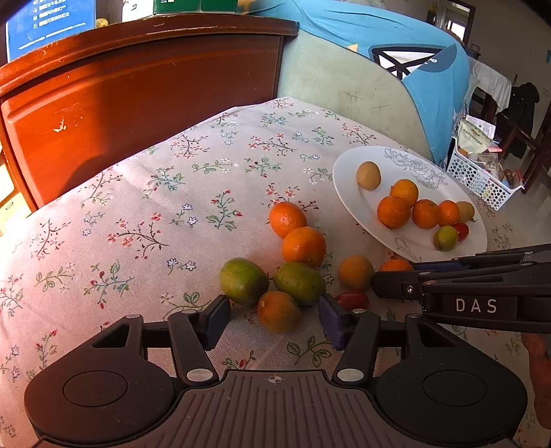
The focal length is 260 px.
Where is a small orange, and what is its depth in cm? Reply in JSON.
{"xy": [278, 309], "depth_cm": 14.8}
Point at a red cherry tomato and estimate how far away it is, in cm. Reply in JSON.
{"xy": [351, 299], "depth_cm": 16.3}
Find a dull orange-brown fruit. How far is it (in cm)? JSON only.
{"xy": [356, 272], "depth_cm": 17.8}
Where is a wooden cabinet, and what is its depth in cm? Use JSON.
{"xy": [137, 103], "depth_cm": 24.8}
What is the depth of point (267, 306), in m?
0.150
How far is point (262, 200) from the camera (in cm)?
24.5
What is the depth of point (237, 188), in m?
0.254
